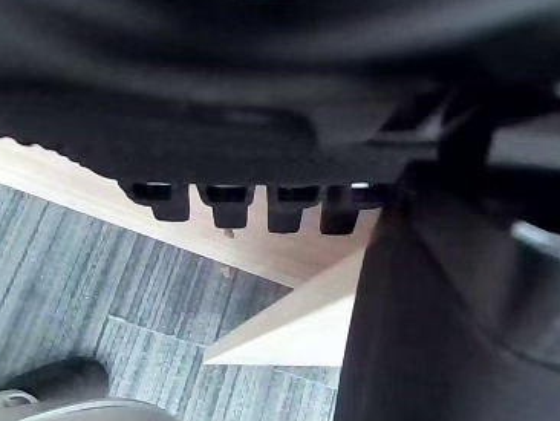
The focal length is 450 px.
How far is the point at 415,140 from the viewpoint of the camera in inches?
2.36

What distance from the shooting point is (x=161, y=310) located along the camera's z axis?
56.4 centimetres

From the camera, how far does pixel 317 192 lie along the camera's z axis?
3.99 inches

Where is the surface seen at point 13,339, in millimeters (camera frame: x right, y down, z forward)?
(-311, 149, 506)

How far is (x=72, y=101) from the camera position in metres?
0.056

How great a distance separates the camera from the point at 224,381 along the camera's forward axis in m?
0.559

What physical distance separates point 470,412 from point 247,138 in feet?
0.137

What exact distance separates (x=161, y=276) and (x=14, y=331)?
17.9 centimetres

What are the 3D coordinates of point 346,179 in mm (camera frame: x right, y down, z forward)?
(10, -4, 70)

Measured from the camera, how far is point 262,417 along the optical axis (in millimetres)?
558

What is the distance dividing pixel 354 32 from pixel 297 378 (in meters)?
0.590

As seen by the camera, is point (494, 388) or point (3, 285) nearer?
point (494, 388)

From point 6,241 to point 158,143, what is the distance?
570 millimetres

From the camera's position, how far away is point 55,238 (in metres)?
0.555

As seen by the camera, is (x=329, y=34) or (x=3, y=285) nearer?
(x=329, y=34)

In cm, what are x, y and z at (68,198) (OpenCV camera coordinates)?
(-26.1, -1.4, 55.7)

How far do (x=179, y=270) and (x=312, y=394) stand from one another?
0.795 feet

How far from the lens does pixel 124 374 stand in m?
0.528

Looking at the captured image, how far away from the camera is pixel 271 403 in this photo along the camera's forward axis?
1.860 ft

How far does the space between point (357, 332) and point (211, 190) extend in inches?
2.13

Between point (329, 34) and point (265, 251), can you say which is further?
point (265, 251)
